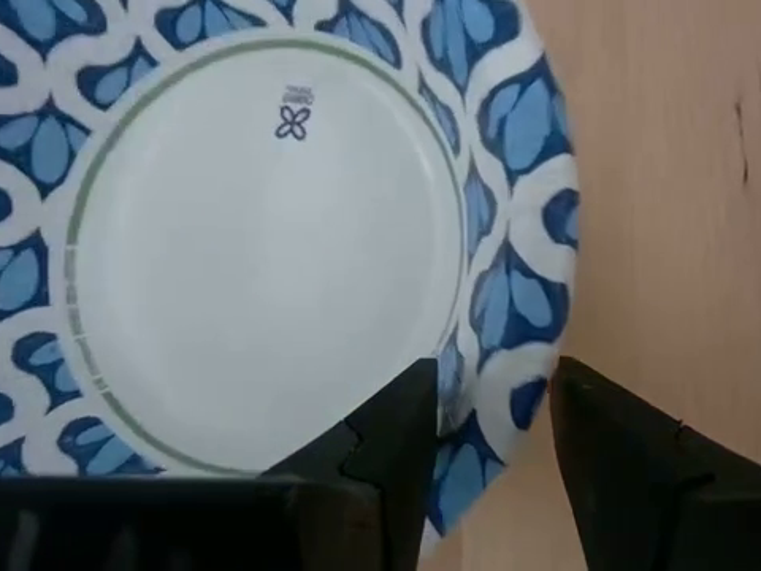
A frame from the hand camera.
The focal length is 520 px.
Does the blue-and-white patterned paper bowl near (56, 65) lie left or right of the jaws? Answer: Left.
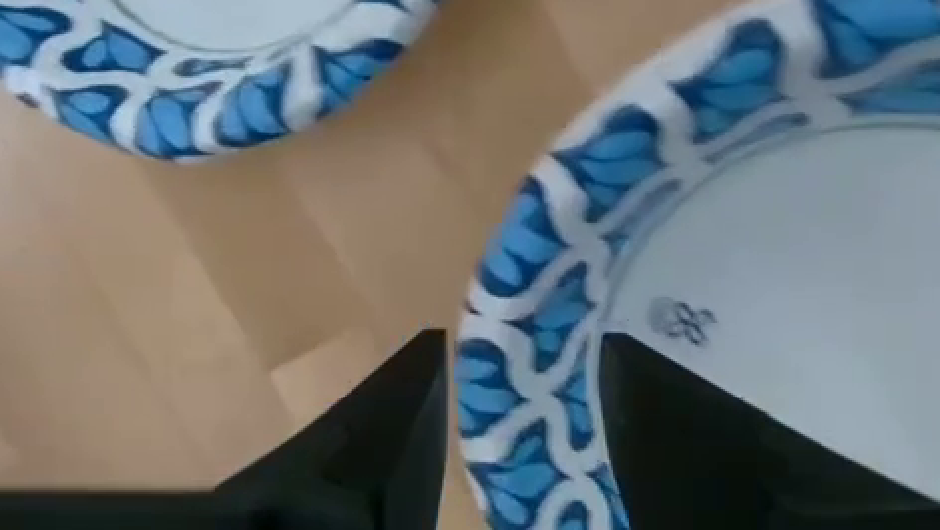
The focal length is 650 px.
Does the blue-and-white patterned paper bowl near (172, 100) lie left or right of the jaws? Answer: Left.
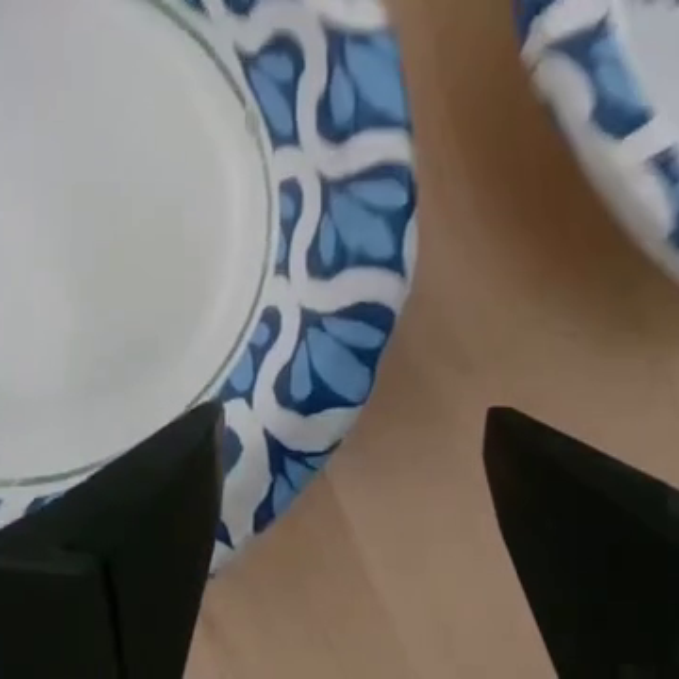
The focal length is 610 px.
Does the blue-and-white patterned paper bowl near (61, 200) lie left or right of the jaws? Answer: Left.
